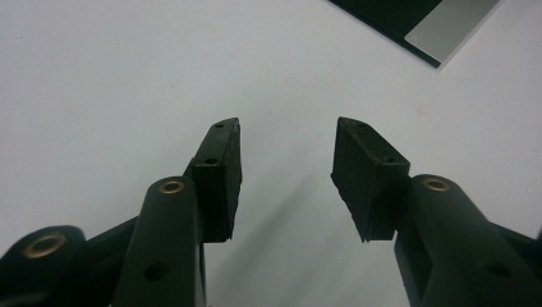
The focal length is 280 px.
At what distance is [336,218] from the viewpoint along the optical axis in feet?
0.461

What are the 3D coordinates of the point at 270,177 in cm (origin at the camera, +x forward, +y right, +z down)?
(15.0, 0.0, 1.3)

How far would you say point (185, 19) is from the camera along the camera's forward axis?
0.655 ft

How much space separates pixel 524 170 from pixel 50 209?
25.5 centimetres

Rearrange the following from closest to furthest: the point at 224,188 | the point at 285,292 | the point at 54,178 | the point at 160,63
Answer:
1. the point at 224,188
2. the point at 285,292
3. the point at 54,178
4. the point at 160,63

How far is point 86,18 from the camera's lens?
20.0 centimetres

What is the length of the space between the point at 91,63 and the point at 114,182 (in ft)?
0.295

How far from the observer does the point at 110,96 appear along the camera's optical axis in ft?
0.561

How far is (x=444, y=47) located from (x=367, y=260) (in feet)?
0.509

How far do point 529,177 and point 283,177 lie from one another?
136mm

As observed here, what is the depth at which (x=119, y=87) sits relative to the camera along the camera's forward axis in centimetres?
17.4

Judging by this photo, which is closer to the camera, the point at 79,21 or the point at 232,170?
the point at 232,170

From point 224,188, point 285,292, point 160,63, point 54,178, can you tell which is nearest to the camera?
point 224,188

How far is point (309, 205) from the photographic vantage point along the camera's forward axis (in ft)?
0.469

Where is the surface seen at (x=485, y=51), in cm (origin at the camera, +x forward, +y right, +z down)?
(18.9, 14.8, -7.0)

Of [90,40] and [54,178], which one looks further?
[90,40]

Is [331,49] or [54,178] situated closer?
[54,178]

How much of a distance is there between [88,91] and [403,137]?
19.4cm

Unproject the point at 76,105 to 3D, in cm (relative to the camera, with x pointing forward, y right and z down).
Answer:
(16.8, -11.8, -2.9)

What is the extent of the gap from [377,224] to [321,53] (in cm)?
13.6

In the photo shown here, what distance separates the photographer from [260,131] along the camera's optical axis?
0.161 meters

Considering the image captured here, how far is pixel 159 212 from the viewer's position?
0.068 m

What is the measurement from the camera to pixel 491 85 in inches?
6.98
